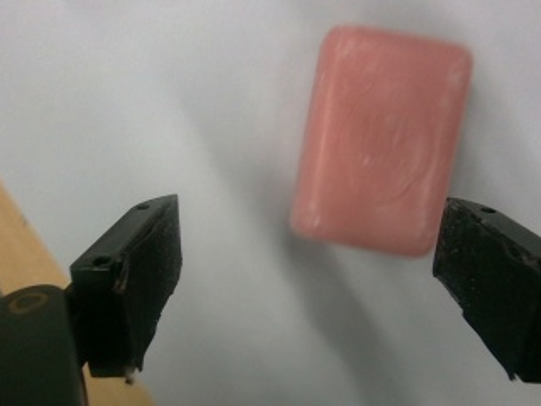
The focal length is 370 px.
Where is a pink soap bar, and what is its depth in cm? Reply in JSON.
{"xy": [393, 75], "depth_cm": 12.5}
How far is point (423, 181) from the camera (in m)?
0.126
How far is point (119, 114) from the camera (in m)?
0.157
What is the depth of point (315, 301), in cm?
16.2
